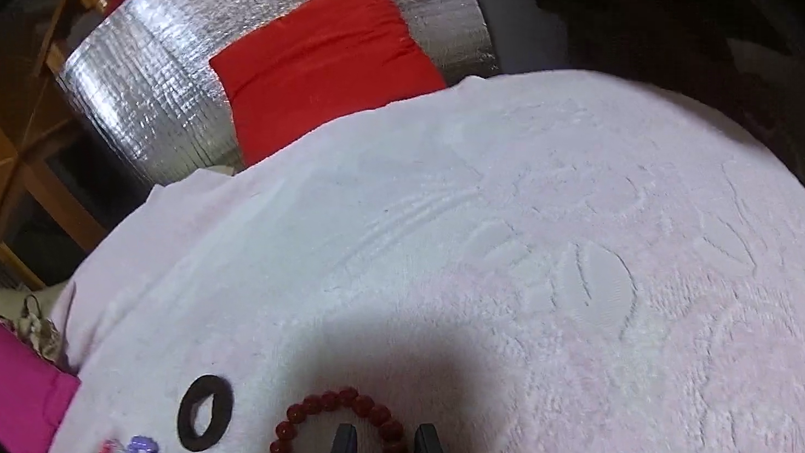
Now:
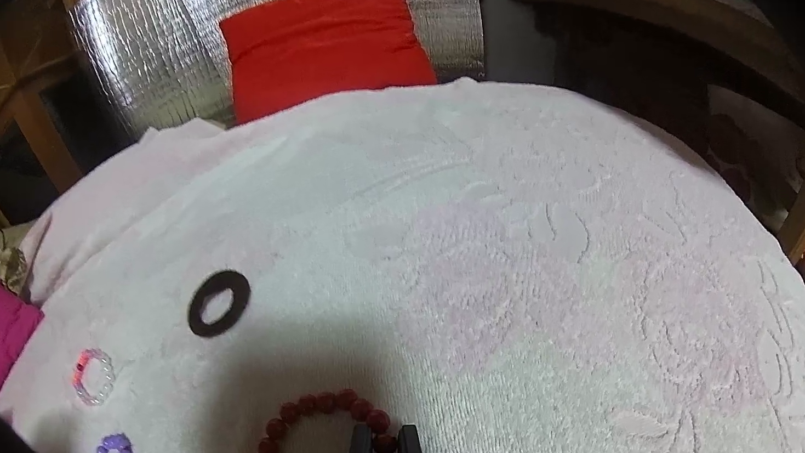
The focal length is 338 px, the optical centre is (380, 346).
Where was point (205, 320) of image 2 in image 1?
[197, 429]
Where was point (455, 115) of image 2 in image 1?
[461, 127]
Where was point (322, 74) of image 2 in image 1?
[321, 100]
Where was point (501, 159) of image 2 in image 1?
[516, 182]
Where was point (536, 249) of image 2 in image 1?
[561, 326]
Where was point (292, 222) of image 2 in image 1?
[275, 306]
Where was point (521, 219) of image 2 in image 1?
[542, 276]
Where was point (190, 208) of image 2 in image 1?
[192, 279]
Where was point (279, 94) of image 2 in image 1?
[281, 128]
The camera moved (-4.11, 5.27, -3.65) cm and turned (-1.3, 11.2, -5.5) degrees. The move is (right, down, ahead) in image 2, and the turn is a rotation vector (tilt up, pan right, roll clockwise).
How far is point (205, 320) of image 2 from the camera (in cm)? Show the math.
Match in image 1: (197, 429)
Lens distortion: too large to triangulate
Depth ≈ 19.8 cm
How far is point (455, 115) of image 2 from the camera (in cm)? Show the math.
Match in image 1: (461, 127)
Lens distortion: too large to triangulate
Depth ≈ 31.7 cm
